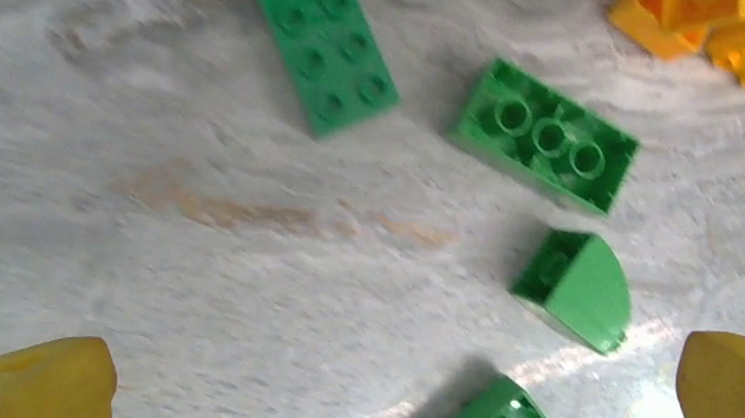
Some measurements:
<question>to get to the long flat green plate at pixel column 323, row 39, which way does the gripper go and how far on each axis</question>
<answer>2.4cm to the left, 2.3cm up, 12.4cm forward</answer>
<question>gripper has to go left to reach the green round-topped brick at pixel column 578, row 290? (Y/N)</question>
<answer>N</answer>
<question>The green round-topped brick at pixel column 578, row 290: still ahead of the fingertips after they advance 5cm in the direction they face? (Y/N)</question>
<answer>Y</answer>
